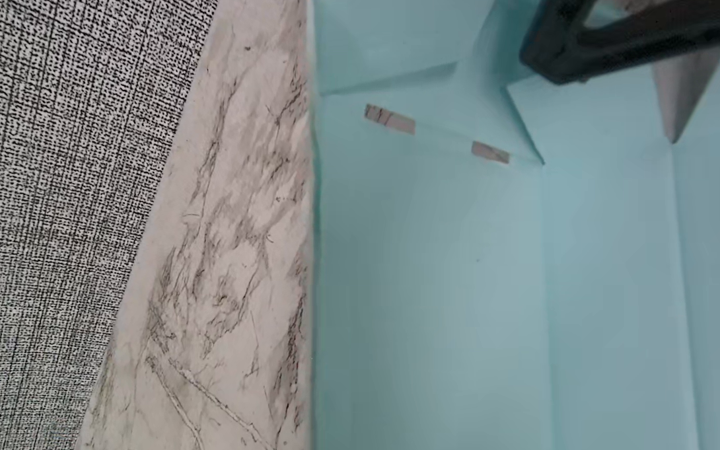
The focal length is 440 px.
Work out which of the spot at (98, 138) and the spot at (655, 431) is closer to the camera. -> the spot at (655, 431)
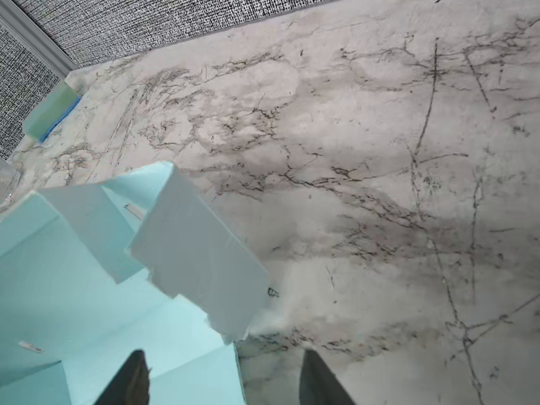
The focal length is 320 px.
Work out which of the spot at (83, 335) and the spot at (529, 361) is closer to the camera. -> the spot at (529, 361)
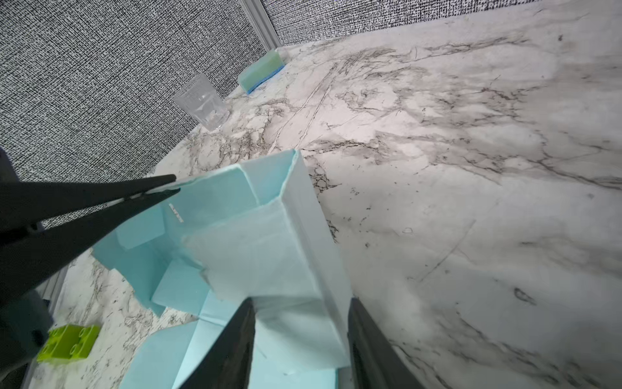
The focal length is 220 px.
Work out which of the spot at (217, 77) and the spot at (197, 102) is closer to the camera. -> the spot at (197, 102)
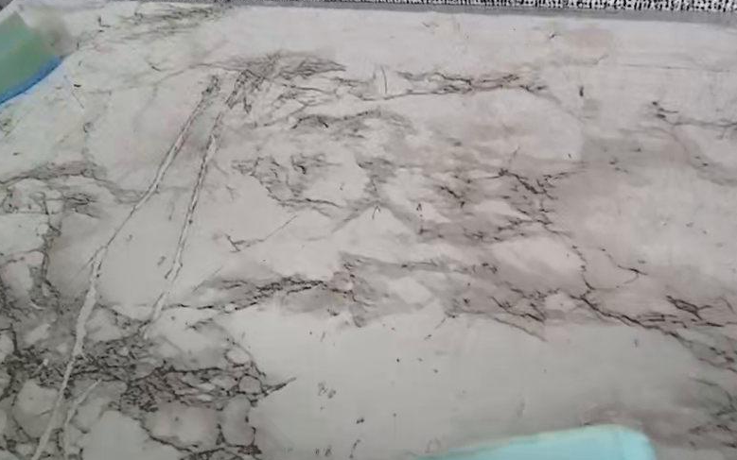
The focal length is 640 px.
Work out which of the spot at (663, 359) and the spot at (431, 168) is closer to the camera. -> the spot at (663, 359)
